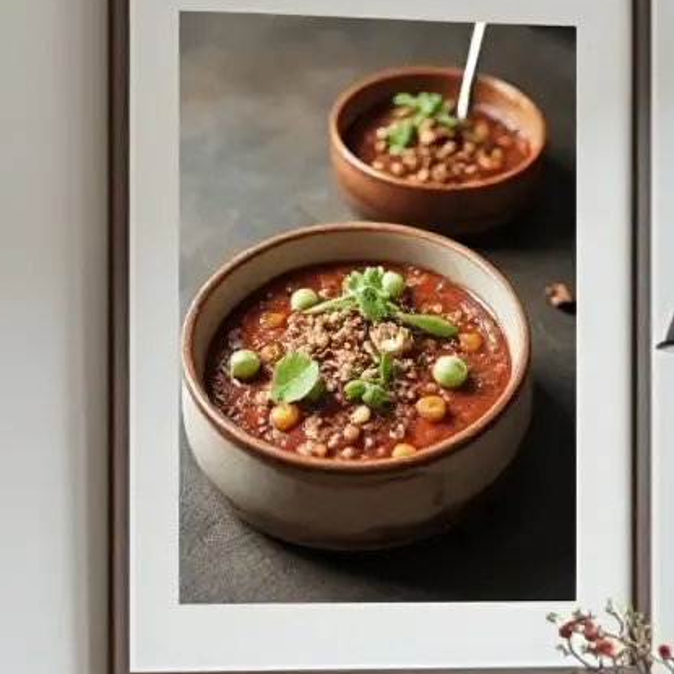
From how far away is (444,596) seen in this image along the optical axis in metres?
4.36

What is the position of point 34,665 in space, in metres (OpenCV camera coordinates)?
(-0.44, 0.48, 4.20)

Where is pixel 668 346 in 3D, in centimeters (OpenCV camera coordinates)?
(38, 1, 327)

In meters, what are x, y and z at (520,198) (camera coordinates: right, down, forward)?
(0.28, -0.21, 4.44)

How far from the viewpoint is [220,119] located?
4328 mm

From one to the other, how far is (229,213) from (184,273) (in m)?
0.12

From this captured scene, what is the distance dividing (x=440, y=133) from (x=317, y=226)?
0.82ft

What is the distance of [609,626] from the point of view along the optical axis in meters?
4.47

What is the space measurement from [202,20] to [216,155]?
202mm

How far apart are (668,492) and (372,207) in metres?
0.65

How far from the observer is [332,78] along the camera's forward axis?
438 cm

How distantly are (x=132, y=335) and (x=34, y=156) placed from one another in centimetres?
30

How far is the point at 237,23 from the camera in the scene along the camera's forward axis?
435cm

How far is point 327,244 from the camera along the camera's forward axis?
4.36 meters

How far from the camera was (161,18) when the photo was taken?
4.31 metres

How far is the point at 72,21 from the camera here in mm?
4293

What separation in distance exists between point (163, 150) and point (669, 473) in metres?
0.95

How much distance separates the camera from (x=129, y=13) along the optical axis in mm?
4289
